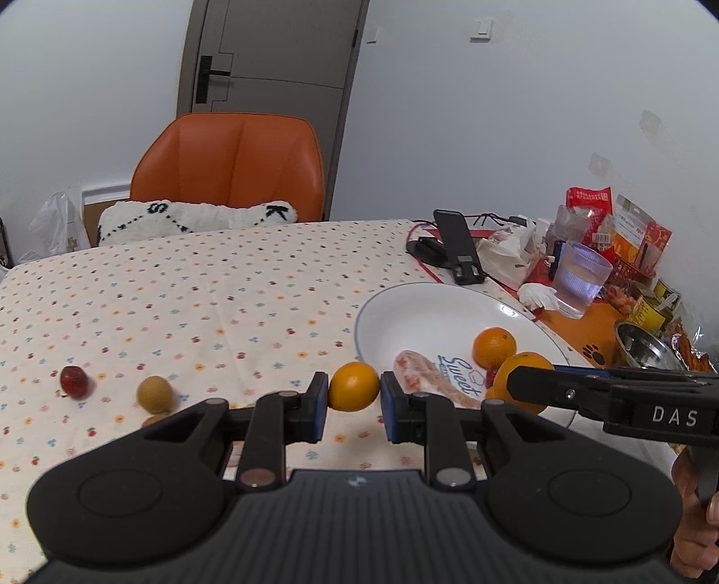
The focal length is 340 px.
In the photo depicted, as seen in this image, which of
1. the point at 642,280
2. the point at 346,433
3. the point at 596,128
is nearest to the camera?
the point at 346,433

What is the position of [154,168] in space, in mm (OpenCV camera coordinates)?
(-469, -307, 630)

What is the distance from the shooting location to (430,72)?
1.067 m

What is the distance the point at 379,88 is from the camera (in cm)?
134.1

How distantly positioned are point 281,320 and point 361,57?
1.690m

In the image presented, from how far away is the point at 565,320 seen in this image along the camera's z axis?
1.405 feet

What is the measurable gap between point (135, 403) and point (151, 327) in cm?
9.0

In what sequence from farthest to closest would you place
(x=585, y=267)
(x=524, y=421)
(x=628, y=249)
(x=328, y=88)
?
(x=328, y=88), (x=628, y=249), (x=585, y=267), (x=524, y=421)

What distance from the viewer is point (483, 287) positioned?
449 millimetres

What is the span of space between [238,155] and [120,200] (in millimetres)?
954

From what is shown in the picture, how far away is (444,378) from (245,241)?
32.6 cm

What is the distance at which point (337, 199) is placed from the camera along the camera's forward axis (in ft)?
5.953

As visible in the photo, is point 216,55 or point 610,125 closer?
point 610,125

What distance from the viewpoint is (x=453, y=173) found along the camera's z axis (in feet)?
3.611

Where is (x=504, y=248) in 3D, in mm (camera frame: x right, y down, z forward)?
(220, -78, 458)

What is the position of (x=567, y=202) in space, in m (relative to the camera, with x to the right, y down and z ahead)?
(0.456, -0.212, 0.596)

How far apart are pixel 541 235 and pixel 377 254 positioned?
39.9 centimetres

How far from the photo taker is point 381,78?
131.4 centimetres

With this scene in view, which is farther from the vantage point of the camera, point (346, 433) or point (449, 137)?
point (449, 137)

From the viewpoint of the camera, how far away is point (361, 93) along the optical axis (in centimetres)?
146.3

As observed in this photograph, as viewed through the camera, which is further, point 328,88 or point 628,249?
point 328,88

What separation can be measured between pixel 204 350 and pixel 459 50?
49.85 inches

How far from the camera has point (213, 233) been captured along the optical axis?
45.1 centimetres
